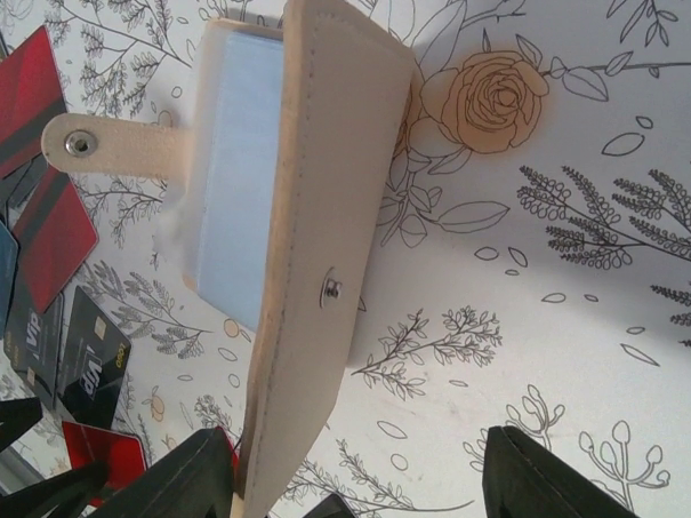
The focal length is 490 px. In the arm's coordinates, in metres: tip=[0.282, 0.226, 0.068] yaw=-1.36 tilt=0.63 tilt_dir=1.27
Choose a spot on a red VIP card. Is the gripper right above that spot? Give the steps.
Red VIP card: pixel (17, 96)
Going straight down, the gripper lands at: (475, 367)
Gap right in the image: about -0.256 m
Gap up in the image: about 0.108 m
Image right, in the arm's axes = (cos(yaw), sin(yaw)) = (cos(-1.36), sin(-1.36)) = (0.209, -0.978)
Image up, in the arm's axes = (-sin(yaw), cos(yaw)) = (0.978, 0.209)
Move = gap right * image right + gap up * image up = -0.256 * (0.209, -0.978) + 0.108 * (0.978, 0.209) = (0.052, 0.273) m
Goal = tip + move = (0.282, 0.226) + (0.052, 0.273) = (0.334, 0.499) m
Distance to move = sqrt(0.052^2 + 0.273^2) = 0.278 m
Lined up (within 0.02 m)? 0.278 >= 0.02, so no
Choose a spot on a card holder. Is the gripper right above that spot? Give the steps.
Card holder: pixel (296, 214)
Going straight down, the gripper lands at: (475, 367)
Gap right in the image: about -0.011 m
Gap up in the image: about 0.046 m
Image right, in the arm's axes = (cos(yaw), sin(yaw)) = (cos(-1.36), sin(-1.36)) = (0.209, -0.978)
Image up, in the arm's axes = (-sin(yaw), cos(yaw)) = (0.978, 0.209)
Move = gap right * image right + gap up * image up = -0.011 * (0.209, -0.978) + 0.046 * (0.978, 0.209) = (0.043, 0.020) m
Goal = tip + move = (0.282, 0.226) + (0.043, 0.020) = (0.325, 0.246) m
Distance to move = sqrt(0.043^2 + 0.020^2) = 0.047 m
Lined up (within 0.02 m)? 0.047 >= 0.02, so no
